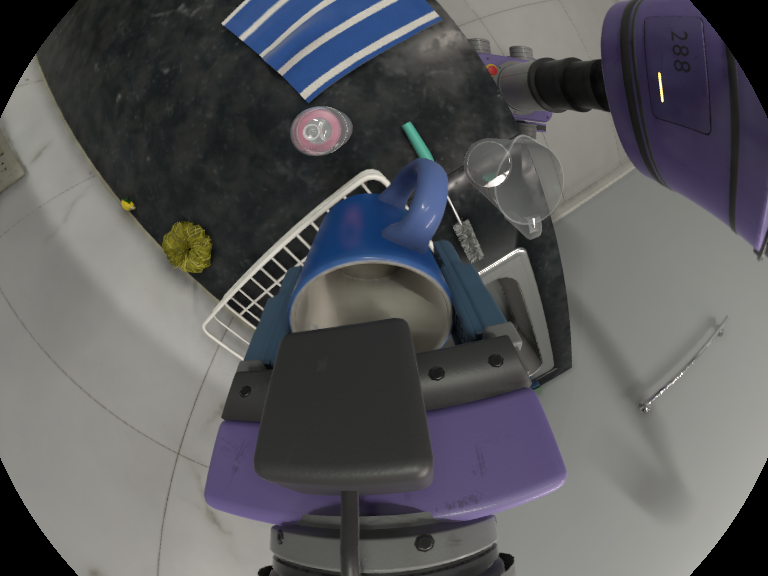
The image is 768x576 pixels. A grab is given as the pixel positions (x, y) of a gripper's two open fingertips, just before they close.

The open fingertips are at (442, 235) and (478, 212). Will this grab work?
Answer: Yes

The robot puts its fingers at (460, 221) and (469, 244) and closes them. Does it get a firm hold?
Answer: No

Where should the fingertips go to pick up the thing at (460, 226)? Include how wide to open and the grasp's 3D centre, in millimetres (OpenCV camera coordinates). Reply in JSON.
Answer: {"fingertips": [[452, 239], [477, 226]], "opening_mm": 46, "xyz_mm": [128, -86, 379]}

